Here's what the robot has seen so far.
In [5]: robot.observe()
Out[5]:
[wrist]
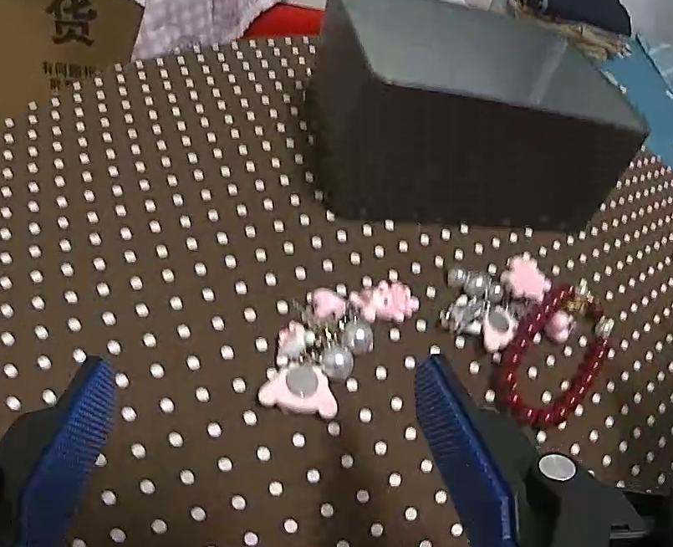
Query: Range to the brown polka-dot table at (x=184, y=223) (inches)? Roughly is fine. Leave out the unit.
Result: 8
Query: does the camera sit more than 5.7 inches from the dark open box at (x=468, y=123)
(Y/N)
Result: Y
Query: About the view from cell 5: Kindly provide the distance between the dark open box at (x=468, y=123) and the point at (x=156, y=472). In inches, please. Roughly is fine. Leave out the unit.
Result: 6
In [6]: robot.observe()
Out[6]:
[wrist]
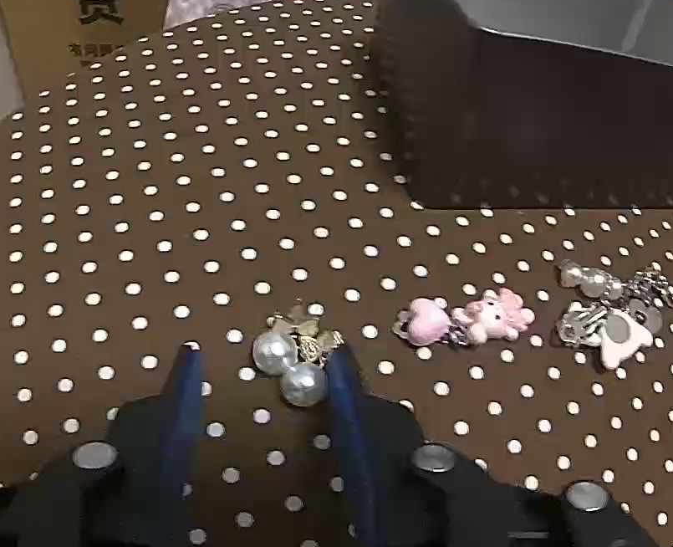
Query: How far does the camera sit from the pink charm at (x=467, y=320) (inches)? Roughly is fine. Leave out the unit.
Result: 6
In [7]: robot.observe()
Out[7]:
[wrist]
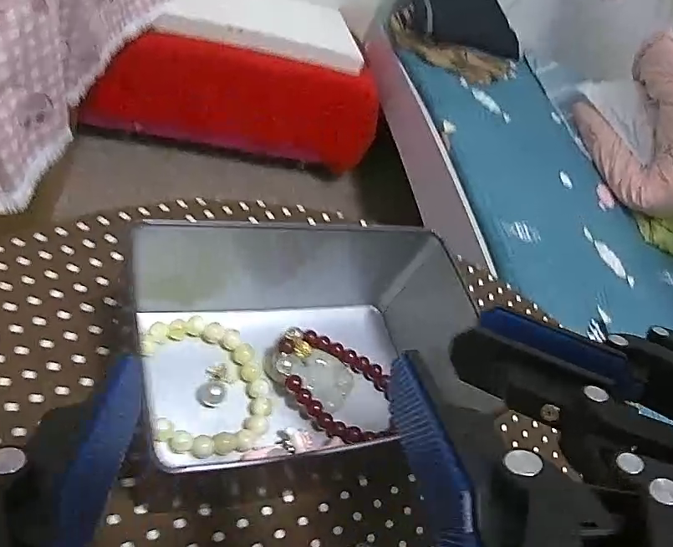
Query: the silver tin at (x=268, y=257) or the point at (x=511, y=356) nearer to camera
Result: point at (x=511, y=356)
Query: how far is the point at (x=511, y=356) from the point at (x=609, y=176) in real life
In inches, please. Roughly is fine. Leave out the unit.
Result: 54
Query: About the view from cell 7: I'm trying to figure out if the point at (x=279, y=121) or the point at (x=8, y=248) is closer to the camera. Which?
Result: point at (x=8, y=248)
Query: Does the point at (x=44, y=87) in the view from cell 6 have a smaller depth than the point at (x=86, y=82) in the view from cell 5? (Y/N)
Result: N
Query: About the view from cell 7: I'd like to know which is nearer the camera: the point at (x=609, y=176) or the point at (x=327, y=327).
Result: point at (x=327, y=327)
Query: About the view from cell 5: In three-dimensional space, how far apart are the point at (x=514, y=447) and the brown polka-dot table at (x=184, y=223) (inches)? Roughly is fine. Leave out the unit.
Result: 6
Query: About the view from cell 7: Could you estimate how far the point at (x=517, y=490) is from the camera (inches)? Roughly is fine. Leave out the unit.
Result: 3
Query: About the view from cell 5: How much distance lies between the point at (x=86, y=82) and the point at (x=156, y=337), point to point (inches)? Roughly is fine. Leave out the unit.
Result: 6
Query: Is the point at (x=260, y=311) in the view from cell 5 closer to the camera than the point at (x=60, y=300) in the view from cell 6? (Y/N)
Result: N
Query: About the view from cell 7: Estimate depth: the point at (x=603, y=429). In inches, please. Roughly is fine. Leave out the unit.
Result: 4
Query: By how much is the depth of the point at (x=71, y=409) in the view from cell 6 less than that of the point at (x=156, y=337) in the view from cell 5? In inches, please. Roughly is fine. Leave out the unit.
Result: 2
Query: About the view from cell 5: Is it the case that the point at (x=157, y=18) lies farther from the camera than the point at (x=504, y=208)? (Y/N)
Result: Y
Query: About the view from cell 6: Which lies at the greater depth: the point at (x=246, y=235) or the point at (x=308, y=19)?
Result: point at (x=308, y=19)
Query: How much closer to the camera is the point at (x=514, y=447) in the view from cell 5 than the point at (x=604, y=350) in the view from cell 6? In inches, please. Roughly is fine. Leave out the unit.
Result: 2
